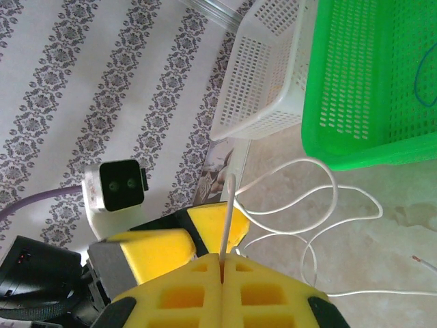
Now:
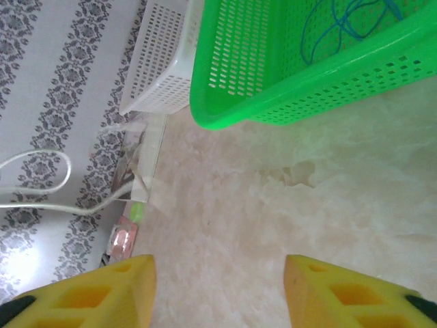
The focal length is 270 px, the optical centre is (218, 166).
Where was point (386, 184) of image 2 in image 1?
out of view
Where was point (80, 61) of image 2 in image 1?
[173, 89]
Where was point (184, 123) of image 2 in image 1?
[271, 149]
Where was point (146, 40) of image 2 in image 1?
[235, 71]
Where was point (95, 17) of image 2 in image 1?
[187, 50]
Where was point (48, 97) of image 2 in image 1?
[145, 121]
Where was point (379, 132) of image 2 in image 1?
out of view
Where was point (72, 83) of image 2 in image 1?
[165, 109]
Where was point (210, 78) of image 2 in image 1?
[321, 118]
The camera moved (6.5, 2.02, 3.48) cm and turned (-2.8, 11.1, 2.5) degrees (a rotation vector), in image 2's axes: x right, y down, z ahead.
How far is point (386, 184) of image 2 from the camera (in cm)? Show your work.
In image 1: out of view, so can't triangulate
Depth ~ 20.1 cm
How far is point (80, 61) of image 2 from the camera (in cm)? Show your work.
In image 1: (173, 89)
Lens distortion: small
With the camera's turn undone = (173, 89) rotated by (2.8, -11.1, -2.5) degrees = (112, 73)
Disparity in x = 112 - 80 = 32 px
Pixels from centre = 112 - 218 = -106 px
Depth = (focal length * move right - pixels from centre * move ahead) / disparity = (270 * 6.5 - (-106) * 3.48) / 32 = (1755 - (-368.88)) / 32 = 2123.88 / 32 = 66.4 cm
